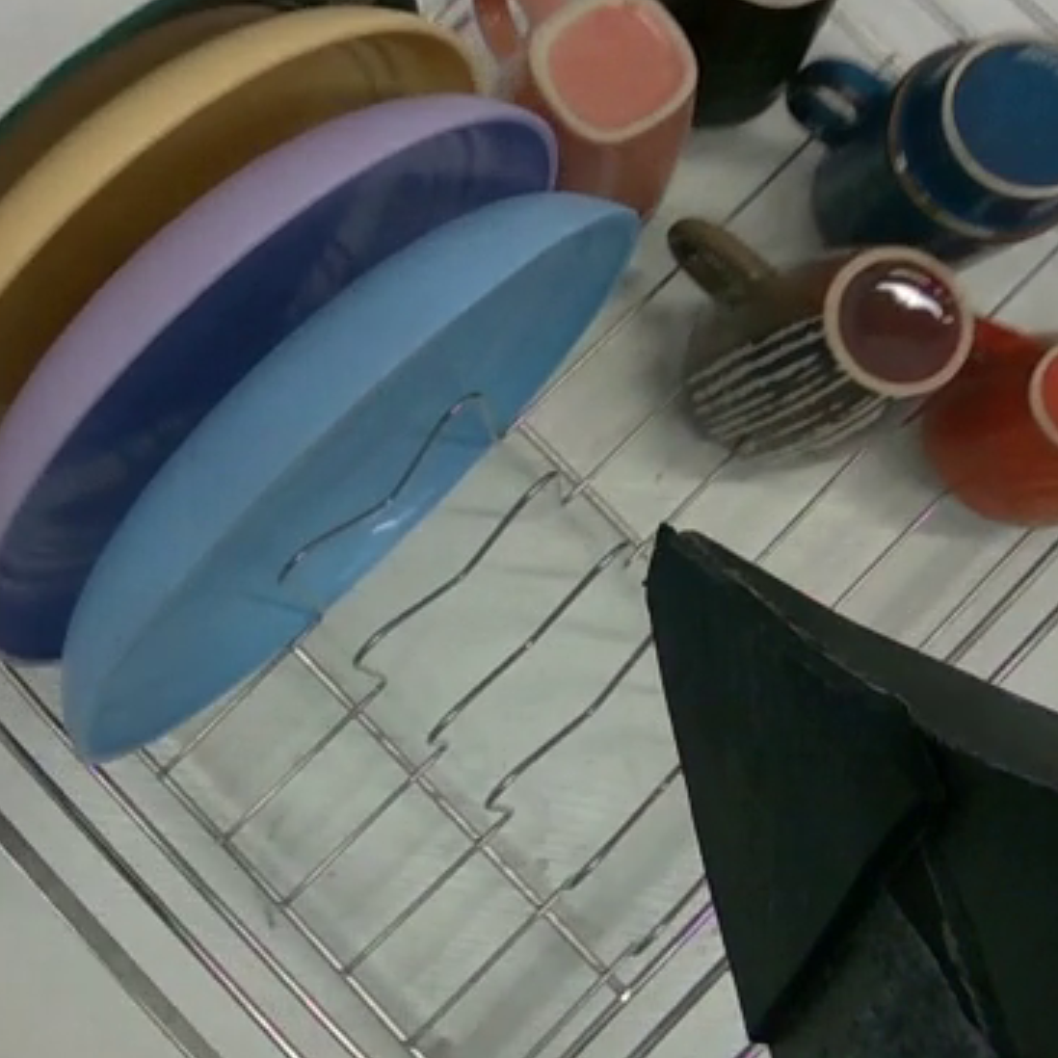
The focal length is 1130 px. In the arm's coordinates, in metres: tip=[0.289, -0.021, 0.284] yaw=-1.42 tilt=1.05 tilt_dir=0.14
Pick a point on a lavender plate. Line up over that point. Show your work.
Lavender plate: pixel (290, 229)
Going straight down, the gripper lands at: (324, 634)
Offset right in the picture ≈ -0.005 m
Offset up in the picture ≈ 0.074 m
Picture right, in the arm's axes = (cos(yaw), sin(yaw)) = (cos(-1.42), sin(-1.42)) = (0.150, -0.989)
Picture up, in the arm's axes = (-sin(yaw), cos(yaw)) = (0.989, 0.150)
Move = offset right * picture right + offset up * picture up = -0.005 * (0.150, -0.989) + 0.074 * (0.989, 0.150) = (0.072, 0.016) m
Goal = tip + move = (0.289, -0.021) + (0.072, 0.016) = (0.361, -0.005) m
Length of the move = sqrt(0.072^2 + 0.016^2) = 0.074 m
Lined up before moving (within 0.02 m)? 0.074 >= 0.02, so no
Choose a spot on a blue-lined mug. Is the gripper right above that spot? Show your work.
Blue-lined mug: pixel (966, 157)
Going straight down, the gripper lands at: (324, 634)
Offset right in the picture ≈ 0.188 m
Offset up in the picture ≈ 0.133 m
Picture right, in the arm's axes = (cos(yaw), sin(yaw)) = (cos(-1.42), sin(-1.42)) = (0.150, -0.989)
Picture up, in the arm's axes = (-sin(yaw), cos(yaw)) = (0.989, 0.150)
Move = offset right * picture right + offset up * picture up = 0.188 * (0.150, -0.989) + 0.133 * (0.989, 0.150) = (0.160, -0.166) m
Goal = tip + move = (0.289, -0.021) + (0.160, -0.166) = (0.449, -0.187) m
Length of the move = sqrt(0.160^2 + (-0.166)^2) = 0.231 m
Lined up (within 0.02 m)? 0.231 >= 0.02, so no
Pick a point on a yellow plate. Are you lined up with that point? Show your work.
Yellow plate: pixel (284, 73)
Going straight down, the gripper lands at: (324, 634)
Offset right in the picture ≈ -0.007 m
Offset up in the picture ≈ 0.110 m
Picture right, in the arm's axes = (cos(yaw), sin(yaw)) = (cos(-1.42), sin(-1.42)) = (0.150, -0.989)
Picture up, in the arm's axes = (-sin(yaw), cos(yaw)) = (0.989, 0.150)
Move = offset right * picture right + offset up * picture up = -0.007 * (0.150, -0.989) + 0.110 * (0.989, 0.150) = (0.108, 0.023) m
Goal = tip + move = (0.289, -0.021) + (0.108, 0.023) = (0.397, 0.002) m
Length of the move = sqrt(0.108^2 + 0.023^2) = 0.110 m
Lined up (within 0.02 m)? 0.110 >= 0.02, so no
